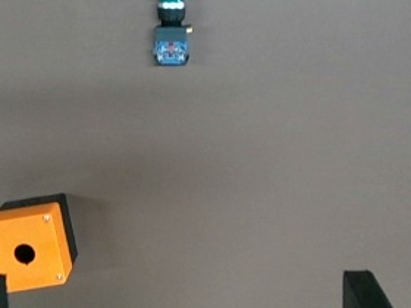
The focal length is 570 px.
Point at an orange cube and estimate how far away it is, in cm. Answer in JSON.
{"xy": [30, 241], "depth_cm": 58.4}
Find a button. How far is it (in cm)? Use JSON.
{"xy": [169, 28], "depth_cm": 58.6}
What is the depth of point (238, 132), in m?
0.631
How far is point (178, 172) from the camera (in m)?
0.637
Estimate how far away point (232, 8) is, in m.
0.611
